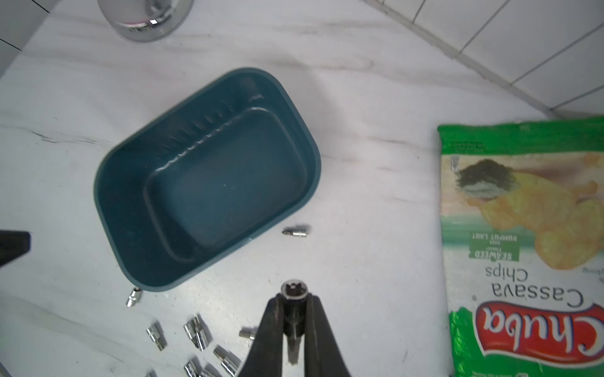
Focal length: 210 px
The Euclidean distance from the green chips bag at (523, 244) to the dark teal storage box at (108, 203) measures 46.9 centimetres.
The estimated depth of the dark teal storage box at (108, 203) from the camera is 23.8 centimetres.
The surface at (497, 164) is at a depth of 25.0 centimetres.
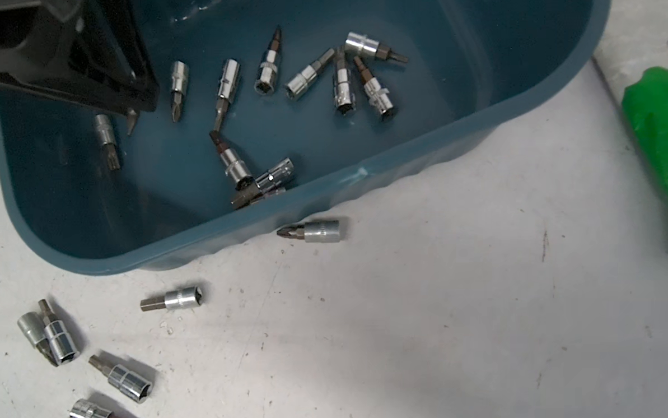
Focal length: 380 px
The Euclidean distance from the surface at (46, 389) to the white marble-look desktop at (496, 387) measures 23.1 centimetres.
The estimated depth of the white marble-look desktop at (496, 387) from the camera is 18.1 centimetres.
The surface at (439, 53) is at a depth of 22.8 centimetres.
